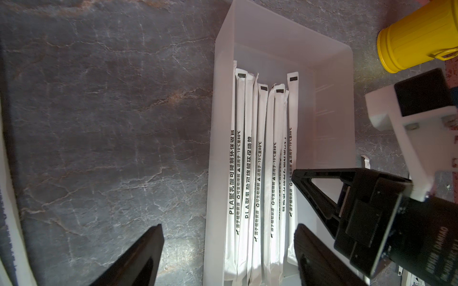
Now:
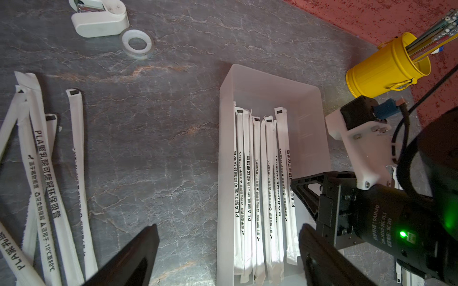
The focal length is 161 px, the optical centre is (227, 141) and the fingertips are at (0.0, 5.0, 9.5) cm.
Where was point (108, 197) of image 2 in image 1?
[51, 189]
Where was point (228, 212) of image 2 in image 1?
[220, 208]
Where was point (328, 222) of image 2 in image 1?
[365, 240]
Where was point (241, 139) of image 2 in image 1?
[241, 114]
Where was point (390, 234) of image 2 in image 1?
out of view
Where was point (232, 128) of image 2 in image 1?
[230, 98]
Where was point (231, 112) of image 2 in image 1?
[230, 76]
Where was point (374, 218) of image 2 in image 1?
[438, 245]
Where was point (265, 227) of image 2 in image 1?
[265, 225]
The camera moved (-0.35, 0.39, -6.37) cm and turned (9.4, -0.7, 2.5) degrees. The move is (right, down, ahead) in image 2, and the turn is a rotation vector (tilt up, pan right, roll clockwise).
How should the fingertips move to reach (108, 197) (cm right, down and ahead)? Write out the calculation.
In image 1: (51, 189)
Lens distortion: small
With the camera's turn undone = (51, 189) rotated by (-9.4, 0.7, -2.5) degrees = (46, 227)
Parallax in x = 46 - 108 = -62 px
Pixels from centre = 46 - 227 = -181 px
Depth = (focal length * move right - pixels from centre * move ahead) / parallax = (161 * (-0.35) - (-181) * (-6.37)) / (-62) = (-56.35 - 1152.97) / (-62) = -1209.32 / (-62) = 19.5 cm
Right of the camera ≈ -14.4 cm
Down from the camera ≈ 6.3 cm
From the fingertips = (right, down, depth) - fingertips = (-14.4, 6.3, 19.5) - (0.0, 5.0, 9.5) = (-14.4, 1.3, 10.0) cm
If I closed now, would that point be between the fingertips? no
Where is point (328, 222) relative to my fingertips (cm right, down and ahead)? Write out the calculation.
In image 1: (365, 240)
Lens distortion: small
With the camera's turn undone = (365, 240) rotated by (-9.4, 0.7, -2.5) degrees = (392, 275)
Parallax in x = 392 - 328 = 64 px
Pixels from centre = 392 - 227 = 165 px
Depth = (focal length * move right - pixels from centre * move ahead) / parallax = (161 * (-0.35) - 165 * (-6.37)) / 64 = (-56.35 - (-1051.05)) / 64 = 994.7 / 64 = 15.5 cm
Right of the camera ≈ 9.8 cm
Down from the camera ≈ 7.3 cm
From the fingertips = (right, down, depth) - fingertips = (9.8, 7.3, 15.5) - (0.0, 5.0, 9.5) = (9.8, 2.3, 6.0) cm
If I closed now, would that point be between the fingertips? no
